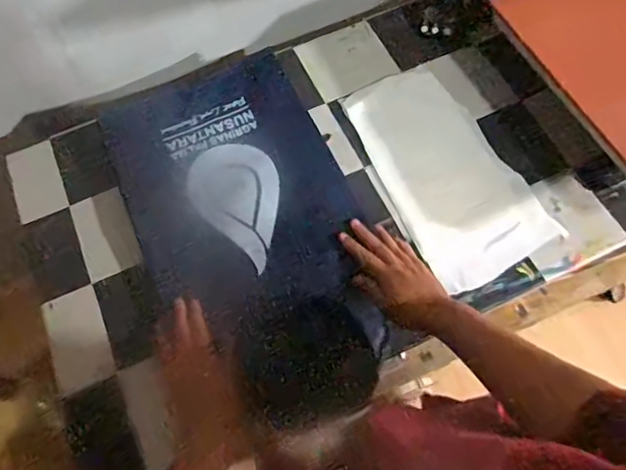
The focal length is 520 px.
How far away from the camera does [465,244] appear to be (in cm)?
74.3

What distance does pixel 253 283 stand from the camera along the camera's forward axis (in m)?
0.69

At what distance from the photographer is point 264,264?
70.6 centimetres

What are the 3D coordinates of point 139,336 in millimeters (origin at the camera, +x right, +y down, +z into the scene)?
(-228, 131, 686)

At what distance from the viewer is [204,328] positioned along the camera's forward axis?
67.9 centimetres

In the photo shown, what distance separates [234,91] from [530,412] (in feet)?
1.87

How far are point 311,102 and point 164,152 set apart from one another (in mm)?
249

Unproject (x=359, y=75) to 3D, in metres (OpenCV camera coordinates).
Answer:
(0.075, -0.258, 0.825)

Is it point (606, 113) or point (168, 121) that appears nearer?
point (168, 121)

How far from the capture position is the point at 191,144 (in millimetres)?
767

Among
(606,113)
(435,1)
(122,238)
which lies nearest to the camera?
(122,238)

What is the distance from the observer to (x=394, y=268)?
679 mm

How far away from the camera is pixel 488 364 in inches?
23.00

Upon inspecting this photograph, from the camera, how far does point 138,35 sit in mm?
776

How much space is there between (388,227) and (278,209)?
0.16m

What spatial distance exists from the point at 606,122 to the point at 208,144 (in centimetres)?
89.2

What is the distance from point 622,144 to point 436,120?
2.029ft

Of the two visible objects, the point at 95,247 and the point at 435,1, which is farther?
the point at 435,1

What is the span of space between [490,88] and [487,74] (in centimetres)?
2.3

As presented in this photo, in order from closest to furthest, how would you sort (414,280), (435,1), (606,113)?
(414,280) < (435,1) < (606,113)

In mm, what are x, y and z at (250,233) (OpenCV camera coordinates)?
(-88, -4, 725)

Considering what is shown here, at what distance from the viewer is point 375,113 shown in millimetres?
804
